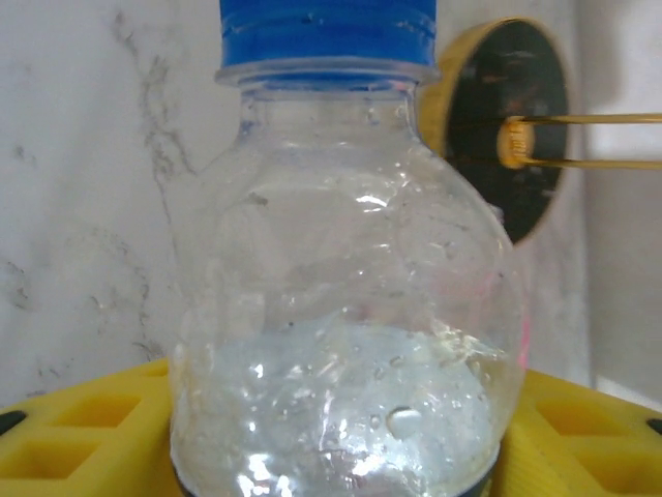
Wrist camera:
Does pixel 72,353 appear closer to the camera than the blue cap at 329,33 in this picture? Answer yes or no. no
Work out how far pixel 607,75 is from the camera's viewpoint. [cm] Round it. Pixel 607,75 sits about 34 cm away.
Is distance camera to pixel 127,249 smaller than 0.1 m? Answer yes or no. no
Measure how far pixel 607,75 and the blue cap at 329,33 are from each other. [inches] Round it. My estimate is 15 in.
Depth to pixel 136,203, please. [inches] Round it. That's 7 in.
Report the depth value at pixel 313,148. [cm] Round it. Around 7 cm.
